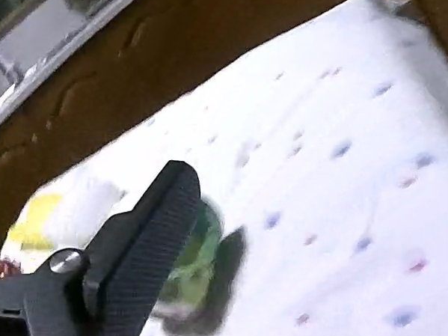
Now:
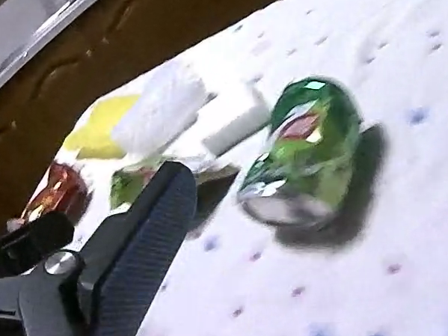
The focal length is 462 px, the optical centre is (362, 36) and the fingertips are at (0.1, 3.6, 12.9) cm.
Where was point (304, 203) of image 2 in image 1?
[172, 302]
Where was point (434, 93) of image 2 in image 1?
[288, 198]
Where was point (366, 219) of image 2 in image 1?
[225, 314]
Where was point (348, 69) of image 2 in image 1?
[228, 170]
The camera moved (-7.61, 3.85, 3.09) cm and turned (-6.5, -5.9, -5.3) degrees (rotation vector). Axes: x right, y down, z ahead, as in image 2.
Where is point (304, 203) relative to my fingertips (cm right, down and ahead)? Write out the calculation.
Same point in image 1: (172, 302)
Lens distortion: too large to triangulate
Depth ≈ 22.4 cm
Right of the camera ≈ -2.9 cm
Down from the camera ≈ 8.5 cm
From the fingertips = (right, down, depth) - fingertips = (-2.9, 8.5, 22.4) - (0.1, 3.6, 12.9) = (-3.0, 4.9, 9.5) cm
Between the fingers? no
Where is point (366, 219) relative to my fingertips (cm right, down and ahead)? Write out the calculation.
Same point in image 1: (225, 314)
Lens distortion: too large to triangulate
Depth ≈ 23.6 cm
Right of the camera ≈ 0.2 cm
Down from the camera ≈ 9.9 cm
From the fingertips = (right, down, depth) - fingertips = (0.2, 9.9, 23.6) - (0.1, 3.6, 12.9) = (0.1, 6.3, 10.7) cm
Between the fingers? no
